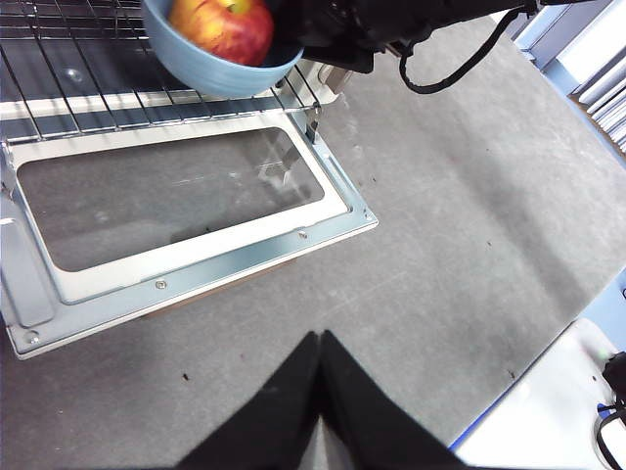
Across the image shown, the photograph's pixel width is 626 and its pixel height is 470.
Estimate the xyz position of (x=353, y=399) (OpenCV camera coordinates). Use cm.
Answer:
(0.6, 3.0, 8.2)

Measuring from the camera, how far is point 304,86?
0.472 m

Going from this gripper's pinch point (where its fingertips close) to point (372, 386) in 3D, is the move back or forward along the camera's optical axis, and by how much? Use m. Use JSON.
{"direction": "back", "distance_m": 0.036}

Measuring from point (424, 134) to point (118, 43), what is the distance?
392 mm

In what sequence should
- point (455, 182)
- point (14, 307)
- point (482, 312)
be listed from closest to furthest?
point (14, 307)
point (482, 312)
point (455, 182)

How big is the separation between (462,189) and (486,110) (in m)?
0.233

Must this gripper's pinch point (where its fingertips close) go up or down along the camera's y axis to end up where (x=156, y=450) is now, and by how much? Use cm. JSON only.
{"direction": "down", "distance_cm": 10.7}

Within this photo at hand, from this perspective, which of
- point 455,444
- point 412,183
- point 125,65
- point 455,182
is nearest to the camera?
point 455,444

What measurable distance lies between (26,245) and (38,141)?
0.289ft

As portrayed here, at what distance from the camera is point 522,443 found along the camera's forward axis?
41.9 centimetres

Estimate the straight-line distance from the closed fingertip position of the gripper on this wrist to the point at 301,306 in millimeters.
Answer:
267

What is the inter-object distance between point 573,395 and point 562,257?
0.207m

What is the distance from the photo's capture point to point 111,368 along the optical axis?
297mm

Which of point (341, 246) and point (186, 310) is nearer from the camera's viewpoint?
point (186, 310)

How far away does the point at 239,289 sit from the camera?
36.9cm

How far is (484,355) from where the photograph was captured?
1.486 feet

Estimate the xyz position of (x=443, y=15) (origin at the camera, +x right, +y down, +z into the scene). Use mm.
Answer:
(80, -142, 289)

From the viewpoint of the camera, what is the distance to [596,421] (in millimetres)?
475

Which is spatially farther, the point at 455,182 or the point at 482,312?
the point at 455,182

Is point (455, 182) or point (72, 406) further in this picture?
point (455, 182)

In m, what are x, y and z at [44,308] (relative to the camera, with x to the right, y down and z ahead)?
(-0.159, 0.042, 0.258)

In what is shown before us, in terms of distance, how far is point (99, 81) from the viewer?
1.286ft

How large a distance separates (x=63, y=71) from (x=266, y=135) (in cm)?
19.3

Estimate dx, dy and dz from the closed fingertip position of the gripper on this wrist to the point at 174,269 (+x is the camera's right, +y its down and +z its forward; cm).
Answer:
(-10.2, -0.6, 18.6)

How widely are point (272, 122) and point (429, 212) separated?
0.219 m

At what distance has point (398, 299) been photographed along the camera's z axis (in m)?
0.442

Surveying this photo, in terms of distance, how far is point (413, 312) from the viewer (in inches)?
17.36
